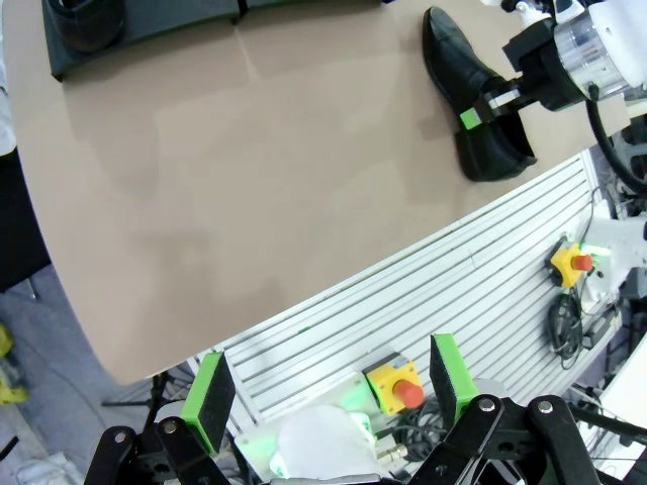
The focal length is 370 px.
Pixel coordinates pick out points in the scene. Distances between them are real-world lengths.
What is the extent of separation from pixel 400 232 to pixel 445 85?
21.7 centimetres

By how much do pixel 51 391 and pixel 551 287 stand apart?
1.672 metres

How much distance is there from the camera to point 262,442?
0.540 metres

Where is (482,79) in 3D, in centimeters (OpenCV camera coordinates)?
(19.9, -21.5, 40.6)

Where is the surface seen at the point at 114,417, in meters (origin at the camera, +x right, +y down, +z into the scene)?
(-0.798, 0.640, 1.120)

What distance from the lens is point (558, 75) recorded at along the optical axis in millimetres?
258

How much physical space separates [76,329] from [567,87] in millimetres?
1457

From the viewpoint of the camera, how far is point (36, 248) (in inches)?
28.04

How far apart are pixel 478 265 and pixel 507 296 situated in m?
0.113

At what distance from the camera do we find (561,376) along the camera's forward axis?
77.7cm

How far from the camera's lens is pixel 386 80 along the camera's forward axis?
45.1cm

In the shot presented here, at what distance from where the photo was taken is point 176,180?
1.232 ft

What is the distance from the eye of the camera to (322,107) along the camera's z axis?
425mm

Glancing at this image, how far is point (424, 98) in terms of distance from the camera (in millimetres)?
469

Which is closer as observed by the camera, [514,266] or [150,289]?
[150,289]

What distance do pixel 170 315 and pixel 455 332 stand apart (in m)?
0.514

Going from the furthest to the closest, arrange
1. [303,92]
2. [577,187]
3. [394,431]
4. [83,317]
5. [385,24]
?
1. [577,187]
2. [394,431]
3. [385,24]
4. [303,92]
5. [83,317]

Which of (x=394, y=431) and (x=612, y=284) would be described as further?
(x=612, y=284)

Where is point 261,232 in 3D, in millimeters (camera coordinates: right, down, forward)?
(-73, -17, 407)

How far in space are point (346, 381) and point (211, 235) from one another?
1.151ft

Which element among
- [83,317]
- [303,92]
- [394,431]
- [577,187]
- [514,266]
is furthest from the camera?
[577,187]

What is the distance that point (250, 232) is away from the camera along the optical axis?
403 millimetres

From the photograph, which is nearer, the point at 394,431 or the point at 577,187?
the point at 394,431
